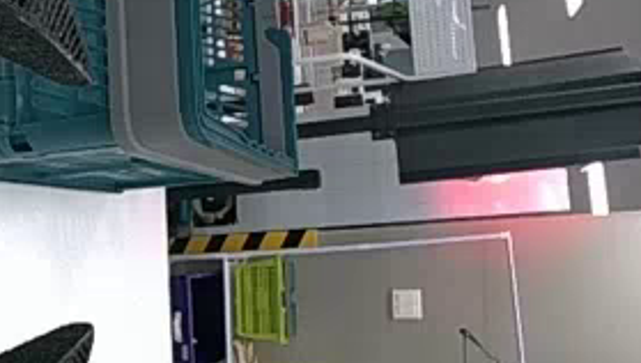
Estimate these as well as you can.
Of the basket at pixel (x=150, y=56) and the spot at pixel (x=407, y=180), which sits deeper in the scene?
the spot at pixel (x=407, y=180)
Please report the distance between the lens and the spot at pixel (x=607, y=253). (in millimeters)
2094 millimeters
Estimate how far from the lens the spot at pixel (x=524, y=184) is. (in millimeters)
2166 millimeters
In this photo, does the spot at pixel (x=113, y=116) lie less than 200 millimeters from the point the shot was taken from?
no
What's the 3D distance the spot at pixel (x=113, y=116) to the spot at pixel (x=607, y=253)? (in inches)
88.1 inches
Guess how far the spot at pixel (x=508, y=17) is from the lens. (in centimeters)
610.3 centimeters
